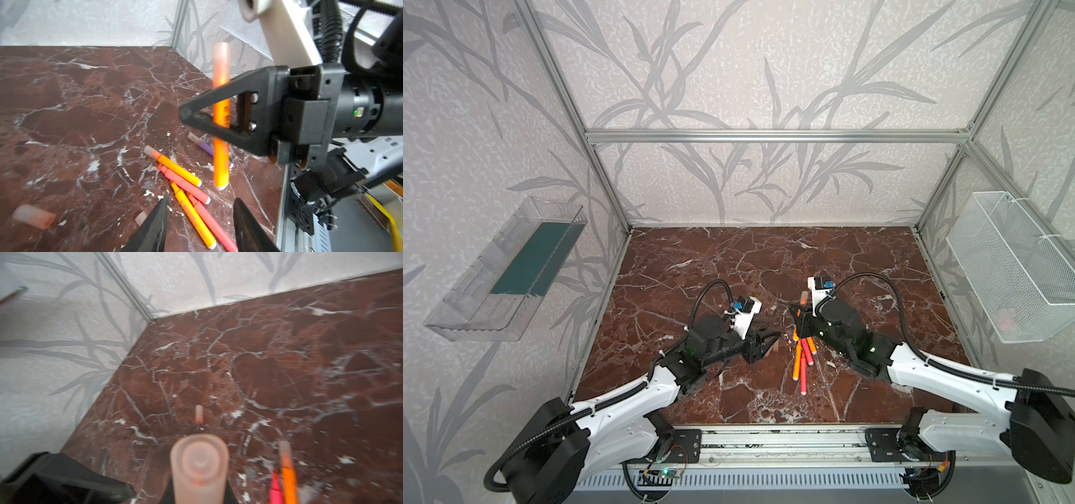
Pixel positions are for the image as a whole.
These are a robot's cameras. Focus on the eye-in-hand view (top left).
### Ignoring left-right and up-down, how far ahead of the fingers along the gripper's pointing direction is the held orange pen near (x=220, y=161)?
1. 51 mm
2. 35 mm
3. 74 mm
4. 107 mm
2. 35 mm

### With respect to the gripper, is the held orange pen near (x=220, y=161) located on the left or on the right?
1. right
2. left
1. right

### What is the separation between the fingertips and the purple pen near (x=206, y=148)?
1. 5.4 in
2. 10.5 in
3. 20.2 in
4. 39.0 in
2. 10.5 in

